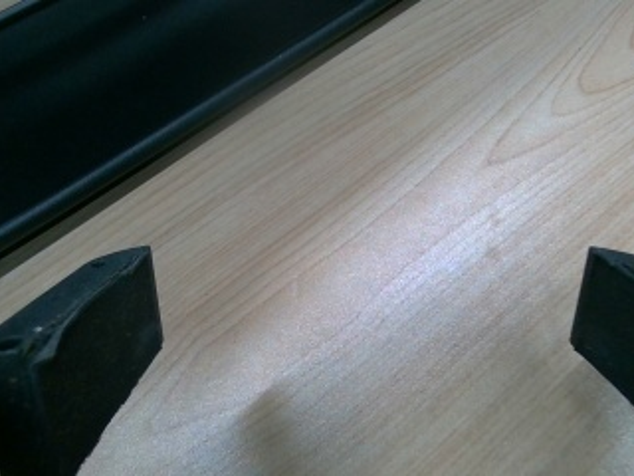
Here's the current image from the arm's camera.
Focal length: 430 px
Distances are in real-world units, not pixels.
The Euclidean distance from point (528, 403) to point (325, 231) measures 12 cm.
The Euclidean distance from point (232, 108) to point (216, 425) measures 18 cm.
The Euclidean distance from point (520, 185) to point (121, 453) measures 23 cm.
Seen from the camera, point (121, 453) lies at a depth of 18 cm.
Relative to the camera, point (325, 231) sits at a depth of 23 cm.
